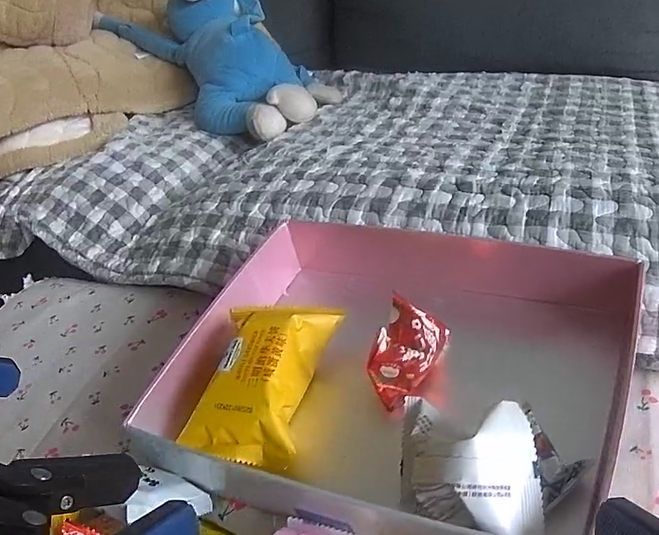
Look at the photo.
How far apart are the surface at column 356, row 293 and the surface at column 223, row 470 in real space, point to point?

~18.1 centimeters

How much further from the camera does the surface at column 356, row 293 appear to be than the surface at column 453, row 517?

~18.4 centimeters

How far off is the surface at column 453, row 517 from the surface at column 516, row 127?

~47.1 centimeters

Estimate the camera's range to the surface at column 539, row 250.

~36.9 centimeters

